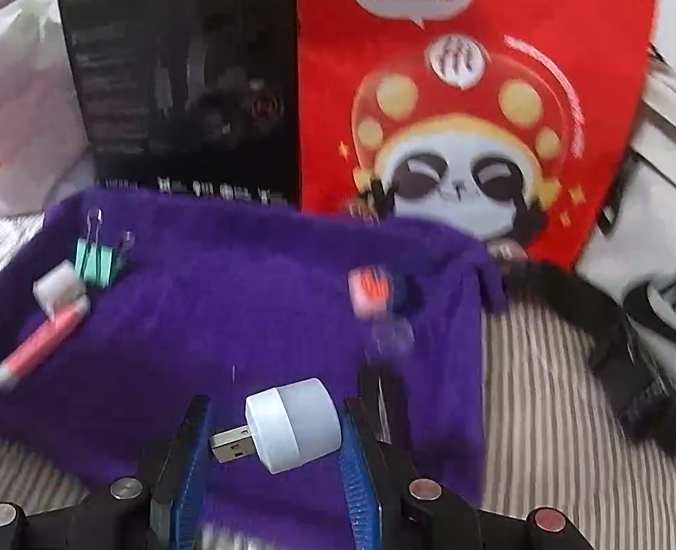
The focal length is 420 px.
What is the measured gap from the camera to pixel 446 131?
0.259m

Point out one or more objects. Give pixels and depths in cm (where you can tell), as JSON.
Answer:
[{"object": "black pen", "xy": [381, 383], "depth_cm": 22.6}, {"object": "striped bedspread", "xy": [611, 521]}, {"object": "small white USB night light", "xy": [291, 424], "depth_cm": 10.3}, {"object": "pink eraser", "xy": [368, 290], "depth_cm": 26.7}]

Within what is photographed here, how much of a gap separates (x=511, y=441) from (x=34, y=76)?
0.456 metres

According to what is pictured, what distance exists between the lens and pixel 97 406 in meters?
0.209

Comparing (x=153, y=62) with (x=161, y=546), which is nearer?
(x=161, y=546)

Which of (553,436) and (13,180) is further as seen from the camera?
(13,180)

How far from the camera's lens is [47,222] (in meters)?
0.286

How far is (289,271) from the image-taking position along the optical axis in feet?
0.982

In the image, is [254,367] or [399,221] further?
[399,221]

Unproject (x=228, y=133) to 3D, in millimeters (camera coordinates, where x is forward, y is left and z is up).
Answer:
(313, 83, 113)

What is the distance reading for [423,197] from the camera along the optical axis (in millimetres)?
290

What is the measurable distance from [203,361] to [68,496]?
0.116 meters

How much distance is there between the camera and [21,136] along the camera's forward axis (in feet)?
0.940

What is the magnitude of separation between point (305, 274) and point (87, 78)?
0.842 ft

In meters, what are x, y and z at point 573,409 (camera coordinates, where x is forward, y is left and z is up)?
(0.236, -0.157, -0.083)

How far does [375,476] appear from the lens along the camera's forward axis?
0.079 meters

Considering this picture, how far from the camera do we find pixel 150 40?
26.5 centimetres

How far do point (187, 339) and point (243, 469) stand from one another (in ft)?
0.312
